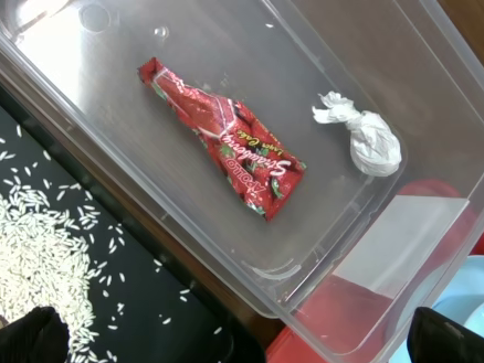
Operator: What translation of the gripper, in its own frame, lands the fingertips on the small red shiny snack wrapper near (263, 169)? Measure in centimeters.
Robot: right 1.9cm, down 2.3cm and forward 17.2cm
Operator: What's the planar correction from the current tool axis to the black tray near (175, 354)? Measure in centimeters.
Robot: left 4.3cm and down 13.4cm
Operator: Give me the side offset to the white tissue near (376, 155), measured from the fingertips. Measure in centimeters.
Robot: right 10.4cm
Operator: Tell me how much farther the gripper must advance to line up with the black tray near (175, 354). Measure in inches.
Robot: 4.1in
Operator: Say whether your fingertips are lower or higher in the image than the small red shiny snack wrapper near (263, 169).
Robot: lower
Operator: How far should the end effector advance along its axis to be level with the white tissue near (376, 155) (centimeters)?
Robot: 18.6cm
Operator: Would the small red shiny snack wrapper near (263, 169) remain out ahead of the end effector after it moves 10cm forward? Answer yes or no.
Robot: yes
